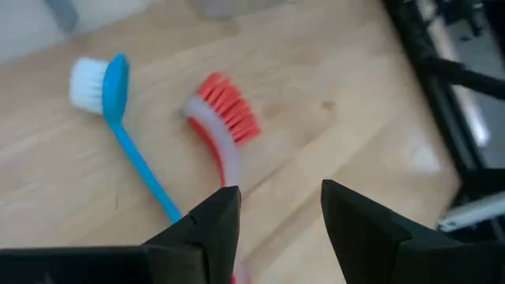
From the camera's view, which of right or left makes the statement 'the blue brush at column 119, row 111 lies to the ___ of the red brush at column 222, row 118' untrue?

right

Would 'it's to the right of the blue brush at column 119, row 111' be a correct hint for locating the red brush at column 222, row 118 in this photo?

yes

